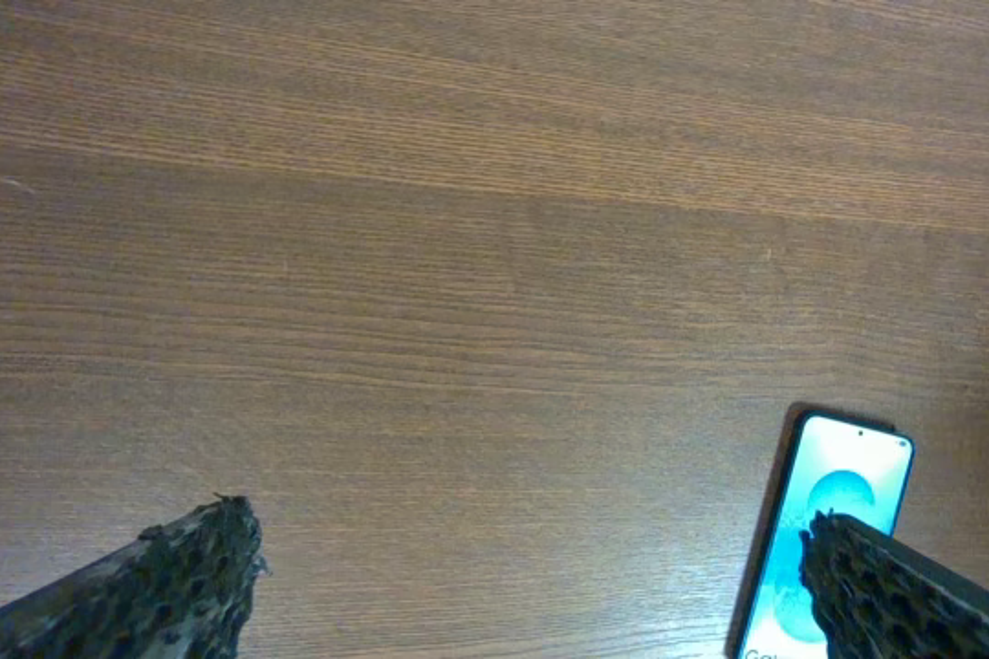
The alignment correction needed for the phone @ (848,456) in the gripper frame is 17.8cm right and 14.5cm down.
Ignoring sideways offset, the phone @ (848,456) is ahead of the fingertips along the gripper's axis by 20.6cm.
